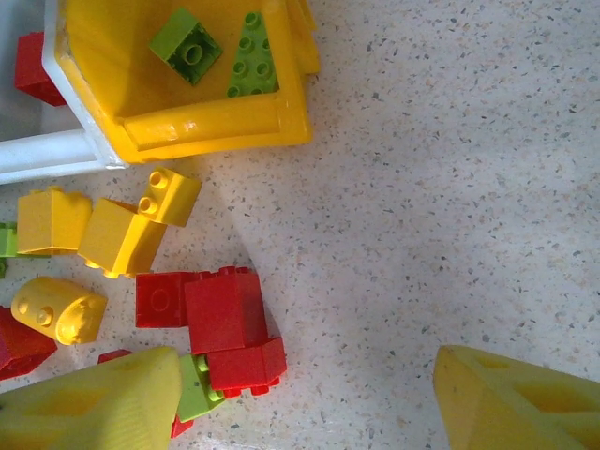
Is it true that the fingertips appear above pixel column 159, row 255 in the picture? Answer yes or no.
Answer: No.
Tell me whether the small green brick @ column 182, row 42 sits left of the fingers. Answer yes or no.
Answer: yes
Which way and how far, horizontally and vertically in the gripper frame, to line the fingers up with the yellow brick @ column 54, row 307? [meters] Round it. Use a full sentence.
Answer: The sideways and vertical offset from the gripper's axis to the yellow brick @ column 54, row 307 is 0.16 meters to the left and 0.07 meters down.
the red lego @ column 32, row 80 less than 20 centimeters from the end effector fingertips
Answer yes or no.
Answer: no
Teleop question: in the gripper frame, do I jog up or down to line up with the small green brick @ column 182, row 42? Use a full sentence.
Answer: For pointing at the small green brick @ column 182, row 42, the required vertical shift in the end effector's frame is up.
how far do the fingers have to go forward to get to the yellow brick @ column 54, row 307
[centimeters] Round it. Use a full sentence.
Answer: The approach depth from the fingertips to the yellow brick @ column 54, row 307 is about 12 centimeters.
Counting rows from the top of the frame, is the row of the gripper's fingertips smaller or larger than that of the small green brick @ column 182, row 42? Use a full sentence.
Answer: The row number is larger for the gripper's fingertips.
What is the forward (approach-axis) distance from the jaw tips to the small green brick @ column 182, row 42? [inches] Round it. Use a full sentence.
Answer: Depth-wise, along the approach, the small green brick @ column 182, row 42 lies in front of the fingers by 7 inches.
